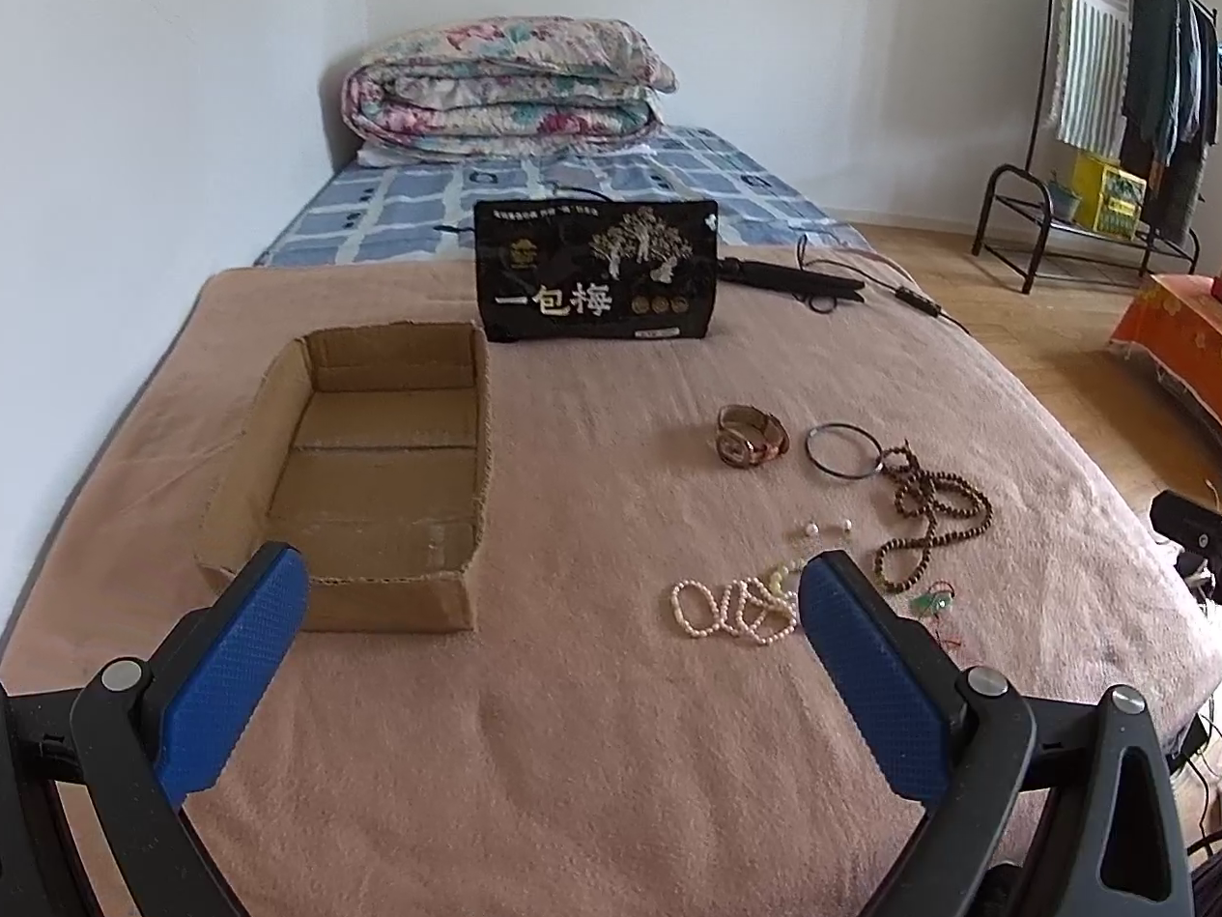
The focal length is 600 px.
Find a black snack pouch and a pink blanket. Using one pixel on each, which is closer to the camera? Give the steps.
Black snack pouch: at (557, 267), depth ≈ 56.6 cm
Pink blanket: at (666, 803), depth ≈ 23.9 cm
Depths: 23.9 < 56.6
Closer: pink blanket
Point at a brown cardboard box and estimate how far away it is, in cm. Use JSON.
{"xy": [359, 458], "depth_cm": 44.6}
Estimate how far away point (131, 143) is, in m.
0.486
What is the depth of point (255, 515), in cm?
37.7
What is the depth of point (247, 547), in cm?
35.5
